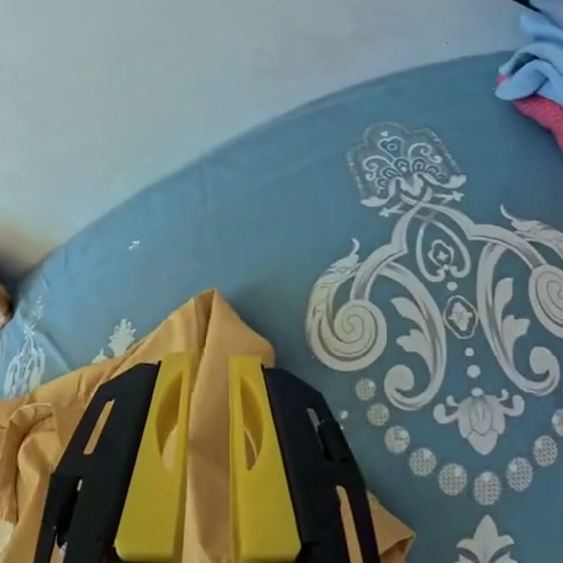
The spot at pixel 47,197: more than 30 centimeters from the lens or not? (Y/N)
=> Y
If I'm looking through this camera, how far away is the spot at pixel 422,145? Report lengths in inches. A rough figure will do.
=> 14 inches
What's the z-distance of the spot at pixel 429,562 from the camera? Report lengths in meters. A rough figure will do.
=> 0.16 meters
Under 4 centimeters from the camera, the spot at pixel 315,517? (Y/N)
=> N
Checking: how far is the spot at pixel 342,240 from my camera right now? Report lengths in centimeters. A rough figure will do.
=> 33 centimeters
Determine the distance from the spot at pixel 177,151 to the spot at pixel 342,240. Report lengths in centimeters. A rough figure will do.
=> 39 centimeters
